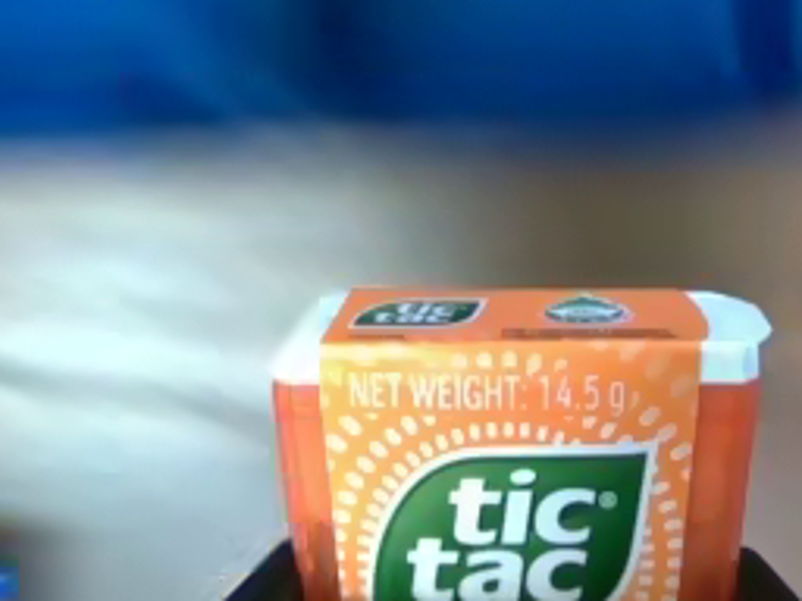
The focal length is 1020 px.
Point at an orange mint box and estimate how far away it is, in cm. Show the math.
Position in the image: (515, 424)
Opposite edges: (296, 543), (737, 543)
Apparent size = 737 - 296 = 441 px
Actual size ≈ 3.5 cm
Depth = focal length · actual size / apparent size = 1020 · 3.5 / 441 = 8.1 cm
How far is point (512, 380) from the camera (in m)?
0.077
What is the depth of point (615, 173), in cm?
22.9
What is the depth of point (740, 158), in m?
0.231
